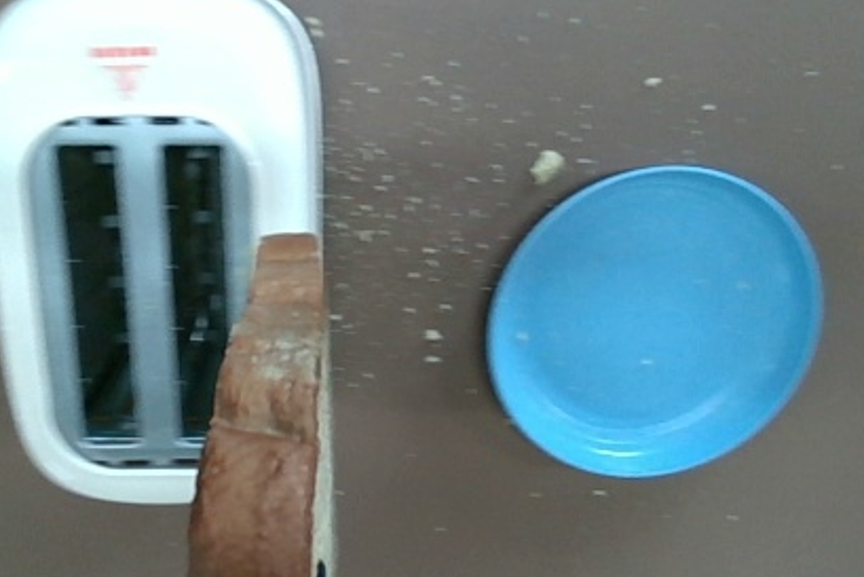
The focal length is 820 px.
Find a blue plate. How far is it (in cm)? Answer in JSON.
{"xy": [653, 320], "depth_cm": 50.4}
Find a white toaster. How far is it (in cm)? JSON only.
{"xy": [43, 98], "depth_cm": 30.3}
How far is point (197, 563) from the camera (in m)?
0.116
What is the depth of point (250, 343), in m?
0.140
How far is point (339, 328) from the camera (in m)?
0.509
